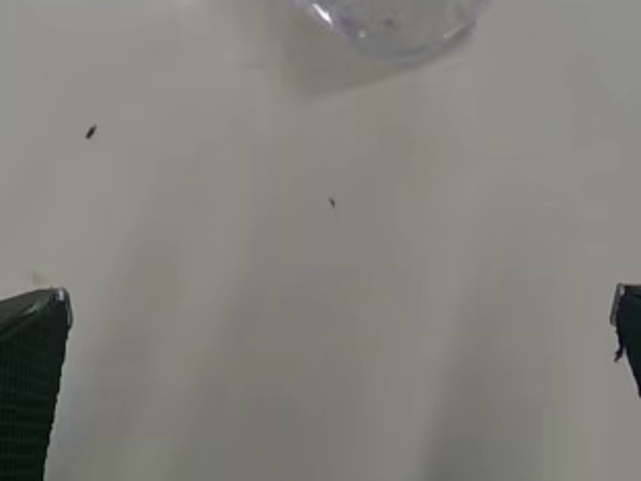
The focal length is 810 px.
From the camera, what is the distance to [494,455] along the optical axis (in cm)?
16.6

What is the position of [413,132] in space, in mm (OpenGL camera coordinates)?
(24, 28, -213)

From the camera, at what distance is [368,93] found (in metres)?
0.219

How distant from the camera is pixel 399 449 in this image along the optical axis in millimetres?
166

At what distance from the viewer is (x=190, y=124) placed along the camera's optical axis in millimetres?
211

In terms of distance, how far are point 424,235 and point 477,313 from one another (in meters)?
0.024

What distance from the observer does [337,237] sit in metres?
0.194

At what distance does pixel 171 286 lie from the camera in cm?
18.4

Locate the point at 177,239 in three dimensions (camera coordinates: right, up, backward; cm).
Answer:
(-3.4, 0.0, -19.2)

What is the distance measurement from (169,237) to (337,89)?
2.50 inches

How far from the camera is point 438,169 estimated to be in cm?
20.7

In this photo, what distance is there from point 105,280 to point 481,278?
8.6cm

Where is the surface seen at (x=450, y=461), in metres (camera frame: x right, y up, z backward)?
(0.026, -0.045, -0.165)

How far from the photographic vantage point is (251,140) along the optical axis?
8.25 inches

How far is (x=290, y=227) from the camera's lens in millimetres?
195
